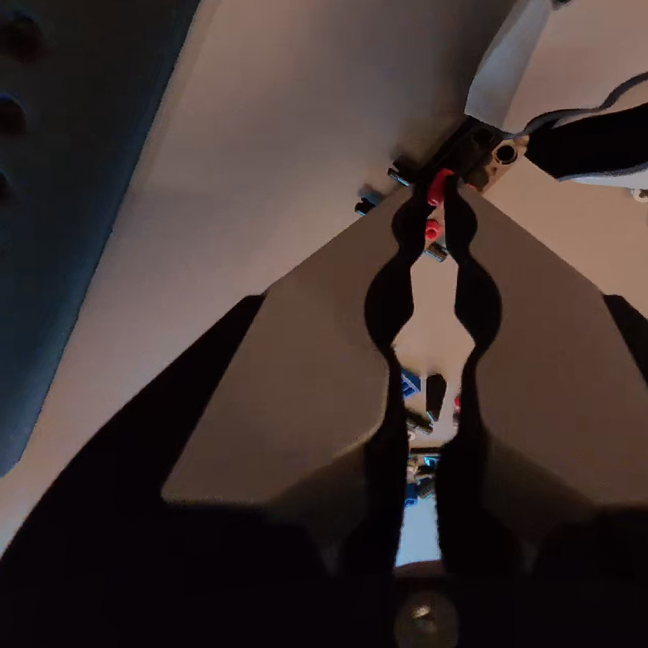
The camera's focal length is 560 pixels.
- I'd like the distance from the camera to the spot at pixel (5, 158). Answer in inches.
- 5.8 in
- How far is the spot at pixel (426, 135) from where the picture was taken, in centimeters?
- 14.6 cm
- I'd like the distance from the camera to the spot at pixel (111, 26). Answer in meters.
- 0.123 m
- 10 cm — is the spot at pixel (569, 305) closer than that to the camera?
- yes
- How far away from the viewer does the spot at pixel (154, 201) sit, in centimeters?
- 17.6 cm
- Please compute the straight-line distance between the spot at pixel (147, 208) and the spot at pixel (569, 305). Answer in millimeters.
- 133 mm
